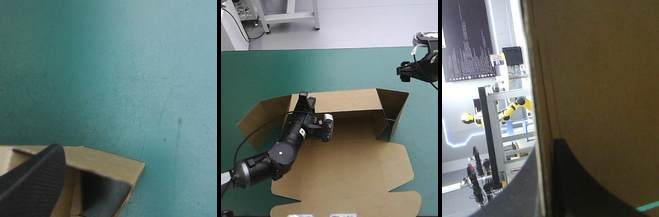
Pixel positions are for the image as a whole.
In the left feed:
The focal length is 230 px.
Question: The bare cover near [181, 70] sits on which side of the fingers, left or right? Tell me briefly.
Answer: Right, that's it.

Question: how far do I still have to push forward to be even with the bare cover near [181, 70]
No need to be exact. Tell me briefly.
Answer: 11 inches from the fingertips.

